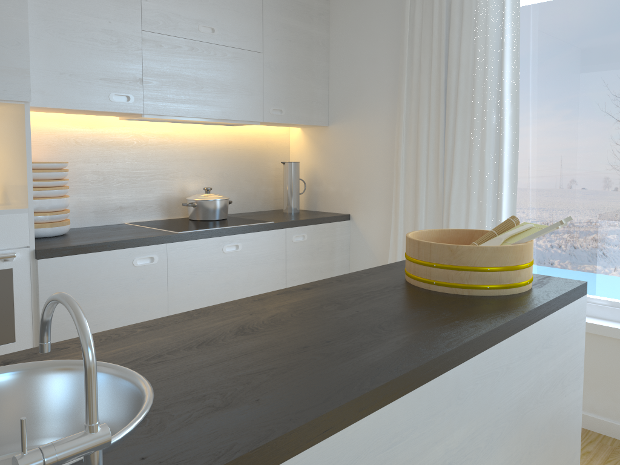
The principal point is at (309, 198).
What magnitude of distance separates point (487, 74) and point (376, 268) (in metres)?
1.49

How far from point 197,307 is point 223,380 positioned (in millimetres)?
1937

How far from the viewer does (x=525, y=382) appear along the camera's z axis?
4.37 ft

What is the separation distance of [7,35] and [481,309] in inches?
78.1

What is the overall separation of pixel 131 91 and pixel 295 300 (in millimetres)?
1704

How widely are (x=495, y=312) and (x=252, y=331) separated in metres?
0.60

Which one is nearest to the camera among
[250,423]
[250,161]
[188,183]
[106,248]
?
[250,423]

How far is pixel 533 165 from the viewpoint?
112 inches

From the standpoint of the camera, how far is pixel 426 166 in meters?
3.12

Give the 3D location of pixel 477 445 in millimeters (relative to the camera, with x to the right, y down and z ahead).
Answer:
(362, 534, 1158)

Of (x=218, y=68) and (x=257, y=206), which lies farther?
(x=257, y=206)

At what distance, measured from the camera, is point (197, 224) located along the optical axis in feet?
9.94

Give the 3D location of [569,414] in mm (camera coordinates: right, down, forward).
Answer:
(769, 640, 1589)

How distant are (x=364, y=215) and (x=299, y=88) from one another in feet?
3.07

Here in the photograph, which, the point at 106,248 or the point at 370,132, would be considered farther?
the point at 370,132

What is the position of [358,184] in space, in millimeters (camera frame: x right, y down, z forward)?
(321, -95, 3568)

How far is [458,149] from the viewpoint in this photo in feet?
9.61

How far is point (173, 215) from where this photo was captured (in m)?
3.32

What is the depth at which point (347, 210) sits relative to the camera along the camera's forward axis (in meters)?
3.65

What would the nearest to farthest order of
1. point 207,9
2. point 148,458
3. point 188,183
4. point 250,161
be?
point 148,458 → point 207,9 → point 188,183 → point 250,161

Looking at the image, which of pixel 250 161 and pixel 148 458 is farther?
pixel 250 161

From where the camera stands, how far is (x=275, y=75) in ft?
11.0

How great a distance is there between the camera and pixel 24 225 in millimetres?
2175
